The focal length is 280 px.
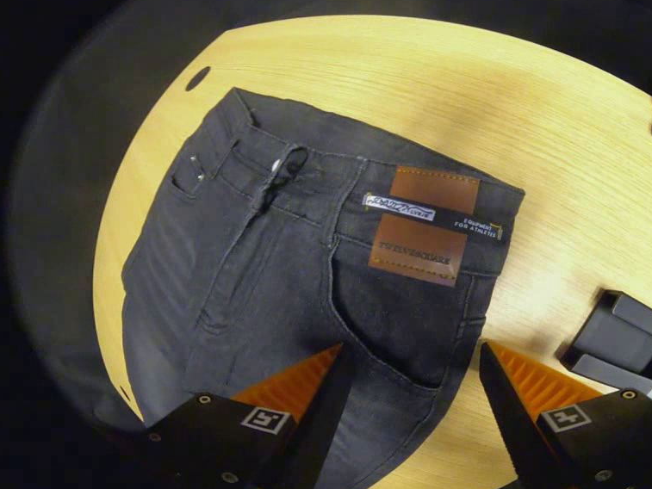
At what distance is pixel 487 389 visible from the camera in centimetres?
10.5

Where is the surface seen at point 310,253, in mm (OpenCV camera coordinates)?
(-10, 6, 171)

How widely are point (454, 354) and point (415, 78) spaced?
0.22 metres

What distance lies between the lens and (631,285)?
8.6 cm

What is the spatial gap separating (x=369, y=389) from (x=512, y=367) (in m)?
0.09

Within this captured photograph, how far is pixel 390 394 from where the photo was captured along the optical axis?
140 millimetres

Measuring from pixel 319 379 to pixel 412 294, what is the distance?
0.07m

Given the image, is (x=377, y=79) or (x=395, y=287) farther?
(x=377, y=79)

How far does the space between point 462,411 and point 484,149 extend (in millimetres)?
192

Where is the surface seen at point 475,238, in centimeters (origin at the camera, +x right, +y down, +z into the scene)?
(7.8, -0.4, 13.0)

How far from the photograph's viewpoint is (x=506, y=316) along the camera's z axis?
126 millimetres

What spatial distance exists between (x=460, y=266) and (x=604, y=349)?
11.3cm

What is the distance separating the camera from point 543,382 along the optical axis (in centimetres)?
7.5

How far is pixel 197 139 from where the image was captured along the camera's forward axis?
0.853 feet

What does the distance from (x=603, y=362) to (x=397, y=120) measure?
0.734 feet

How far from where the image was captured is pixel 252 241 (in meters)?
0.19

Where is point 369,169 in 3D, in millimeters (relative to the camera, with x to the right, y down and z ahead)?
(25, -53, 164)

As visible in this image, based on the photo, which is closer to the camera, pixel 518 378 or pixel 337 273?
pixel 518 378

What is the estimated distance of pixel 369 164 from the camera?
16.5 cm

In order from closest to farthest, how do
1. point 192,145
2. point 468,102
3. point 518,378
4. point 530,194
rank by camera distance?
point 518,378, point 530,194, point 468,102, point 192,145

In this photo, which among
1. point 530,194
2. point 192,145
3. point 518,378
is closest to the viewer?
point 518,378

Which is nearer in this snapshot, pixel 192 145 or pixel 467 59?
pixel 467 59

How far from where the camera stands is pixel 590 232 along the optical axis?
4.14 inches
